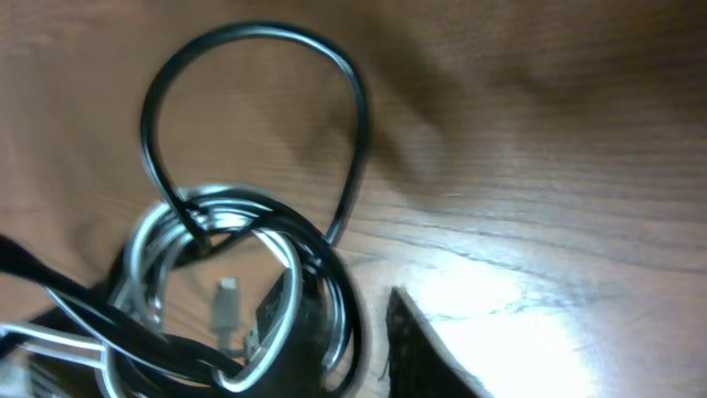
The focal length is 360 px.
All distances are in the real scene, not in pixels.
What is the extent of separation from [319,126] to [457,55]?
0.086 m

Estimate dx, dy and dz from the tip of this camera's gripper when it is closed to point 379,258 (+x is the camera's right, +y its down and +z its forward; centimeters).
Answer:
(1.7, 0.0, 11.1)

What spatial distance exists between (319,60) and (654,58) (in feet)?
0.505

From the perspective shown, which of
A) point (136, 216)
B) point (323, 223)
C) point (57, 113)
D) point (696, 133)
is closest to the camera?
point (696, 133)

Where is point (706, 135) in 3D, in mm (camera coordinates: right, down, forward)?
(130, -23, 130)

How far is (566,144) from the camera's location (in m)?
0.152

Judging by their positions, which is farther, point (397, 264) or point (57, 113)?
point (57, 113)

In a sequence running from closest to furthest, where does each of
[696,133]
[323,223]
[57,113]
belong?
1. [696,133]
2. [323,223]
3. [57,113]

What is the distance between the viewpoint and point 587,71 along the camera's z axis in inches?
5.70

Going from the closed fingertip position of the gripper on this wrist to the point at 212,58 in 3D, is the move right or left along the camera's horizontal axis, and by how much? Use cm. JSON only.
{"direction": "left", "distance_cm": 9.7}

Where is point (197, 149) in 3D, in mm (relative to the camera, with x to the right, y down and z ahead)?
(-117, -36, 273)

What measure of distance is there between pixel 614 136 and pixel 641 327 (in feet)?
0.262

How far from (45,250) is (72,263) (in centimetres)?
6.9

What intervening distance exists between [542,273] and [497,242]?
0.077ft

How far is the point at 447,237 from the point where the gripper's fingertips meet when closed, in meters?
0.103

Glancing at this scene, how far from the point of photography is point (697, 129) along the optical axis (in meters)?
0.131

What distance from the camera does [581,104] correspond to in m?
0.147

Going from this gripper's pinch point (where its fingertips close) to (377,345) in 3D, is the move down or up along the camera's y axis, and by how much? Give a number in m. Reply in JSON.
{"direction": "down", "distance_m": 0.054}

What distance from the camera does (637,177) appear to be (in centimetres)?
14.1

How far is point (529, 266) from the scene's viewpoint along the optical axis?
166mm

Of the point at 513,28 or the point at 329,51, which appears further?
the point at 329,51

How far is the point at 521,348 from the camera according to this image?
17.2 cm

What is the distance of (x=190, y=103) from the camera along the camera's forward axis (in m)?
0.270

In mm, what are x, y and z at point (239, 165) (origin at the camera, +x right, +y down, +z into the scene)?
(-78, -23, 253)

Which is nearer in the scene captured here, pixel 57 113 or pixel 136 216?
pixel 136 216

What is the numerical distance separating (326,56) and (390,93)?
0.046 meters

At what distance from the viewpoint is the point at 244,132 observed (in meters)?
0.246
